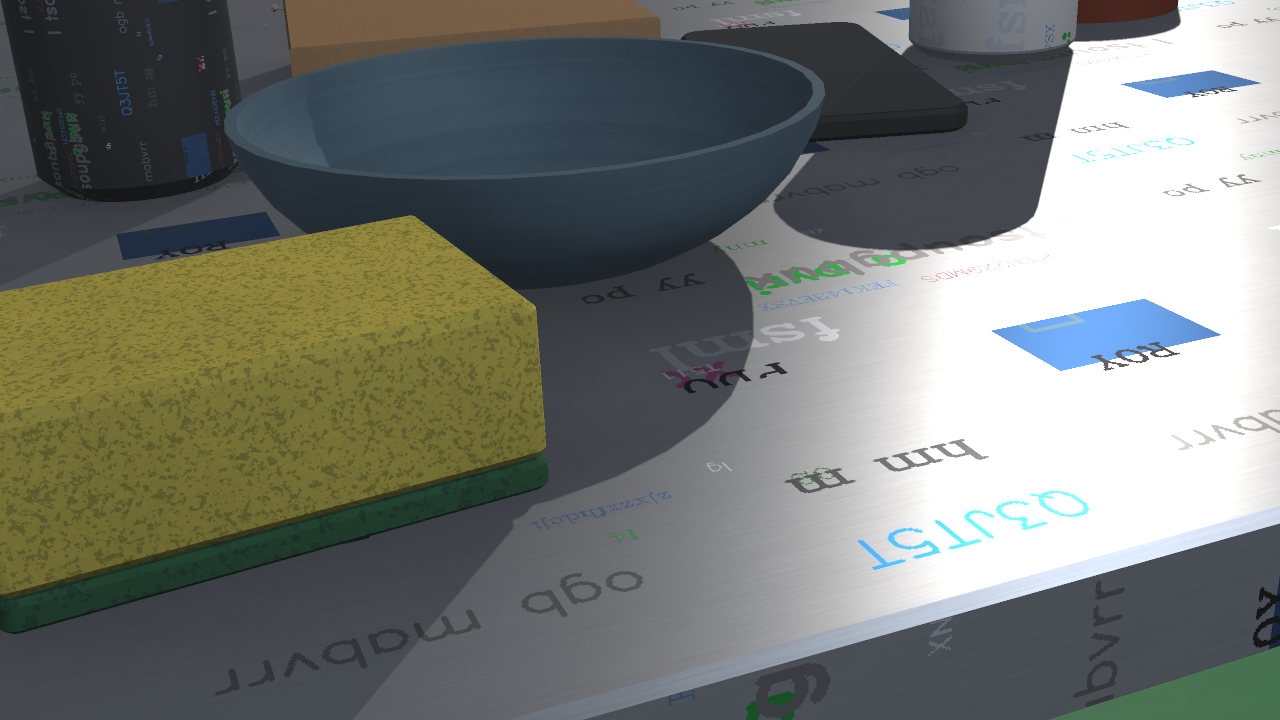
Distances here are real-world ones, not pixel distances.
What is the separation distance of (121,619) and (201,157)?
245 millimetres

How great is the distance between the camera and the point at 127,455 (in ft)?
0.76

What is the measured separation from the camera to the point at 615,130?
0.44 metres

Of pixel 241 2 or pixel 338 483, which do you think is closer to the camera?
pixel 338 483

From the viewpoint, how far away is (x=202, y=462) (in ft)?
0.78

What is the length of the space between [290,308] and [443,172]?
0.591 ft

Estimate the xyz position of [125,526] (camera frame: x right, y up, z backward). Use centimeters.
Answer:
(-8.1, -2.6, -23.4)

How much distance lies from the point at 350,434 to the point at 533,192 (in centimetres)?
8.6

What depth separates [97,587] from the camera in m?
0.24

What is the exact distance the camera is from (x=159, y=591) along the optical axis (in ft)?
0.79

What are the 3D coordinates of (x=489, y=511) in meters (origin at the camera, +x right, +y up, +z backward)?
(-0.027, -0.027, -0.263)

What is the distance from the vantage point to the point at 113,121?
0.44m

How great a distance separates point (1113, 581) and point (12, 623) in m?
0.18

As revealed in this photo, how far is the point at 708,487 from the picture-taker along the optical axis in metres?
0.27

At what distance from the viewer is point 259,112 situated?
0.39 metres

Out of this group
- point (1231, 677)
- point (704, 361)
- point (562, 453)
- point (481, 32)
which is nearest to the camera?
point (562, 453)

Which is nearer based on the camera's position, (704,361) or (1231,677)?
(704,361)
